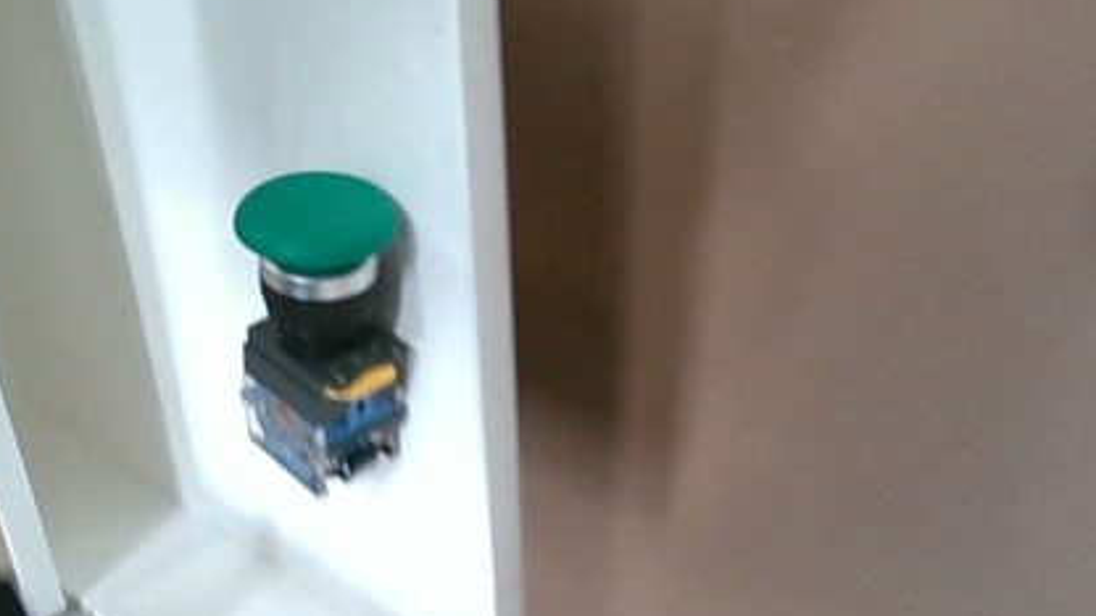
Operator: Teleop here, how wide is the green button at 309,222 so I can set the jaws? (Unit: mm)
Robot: 38 mm
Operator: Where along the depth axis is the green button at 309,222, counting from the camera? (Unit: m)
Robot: Maybe 0.237 m.
